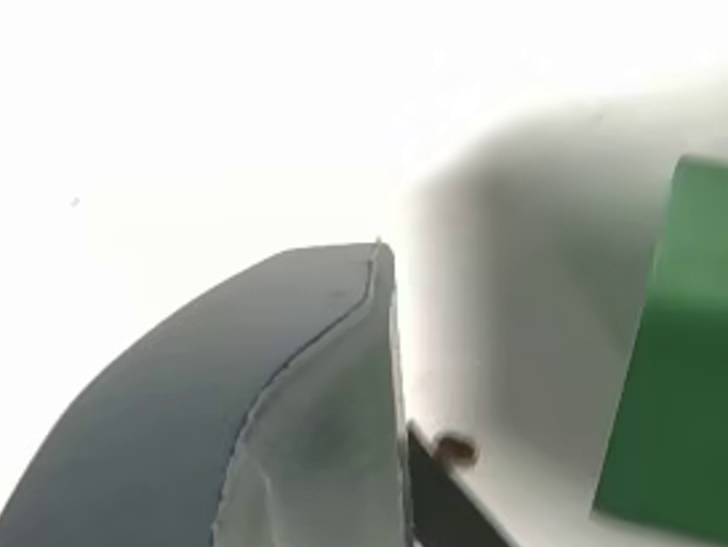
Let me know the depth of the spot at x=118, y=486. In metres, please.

0.083 metres or so.

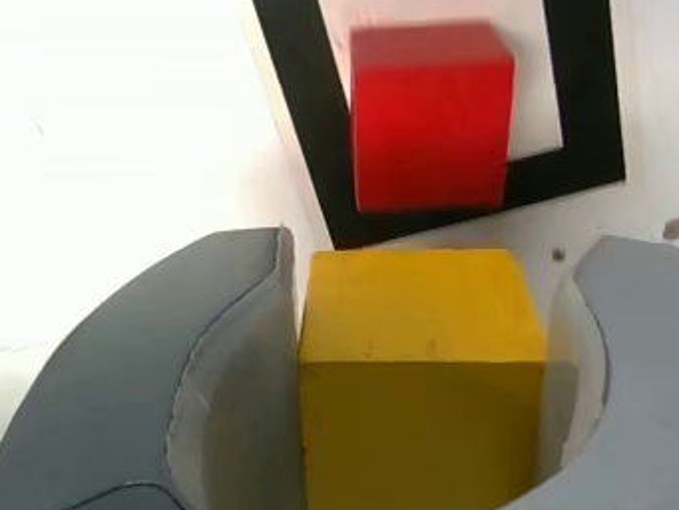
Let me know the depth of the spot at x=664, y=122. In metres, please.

0.250 metres or so.

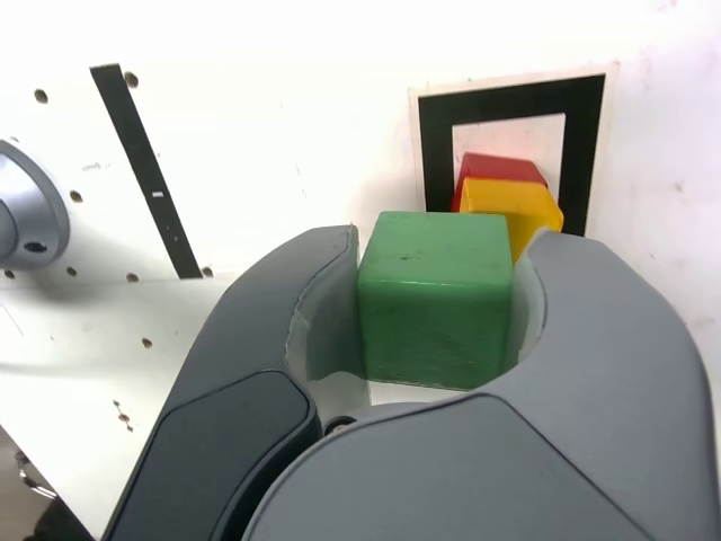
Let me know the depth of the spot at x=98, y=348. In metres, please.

0.389 metres or so.

